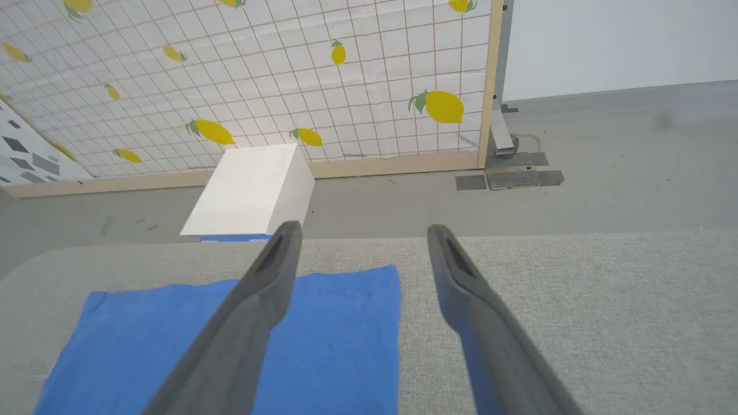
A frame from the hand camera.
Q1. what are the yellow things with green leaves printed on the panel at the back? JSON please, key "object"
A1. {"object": "lemons"}

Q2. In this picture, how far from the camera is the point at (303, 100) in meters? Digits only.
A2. 0.712

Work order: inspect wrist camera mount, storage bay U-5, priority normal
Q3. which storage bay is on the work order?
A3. The work order lists storage bay U-5.

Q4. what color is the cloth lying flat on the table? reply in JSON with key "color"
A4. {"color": "blue"}

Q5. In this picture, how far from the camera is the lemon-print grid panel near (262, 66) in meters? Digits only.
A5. 0.656

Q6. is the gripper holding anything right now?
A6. No, the gripper is open with nothing between its fingers.

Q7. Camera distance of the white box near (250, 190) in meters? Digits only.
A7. 0.742

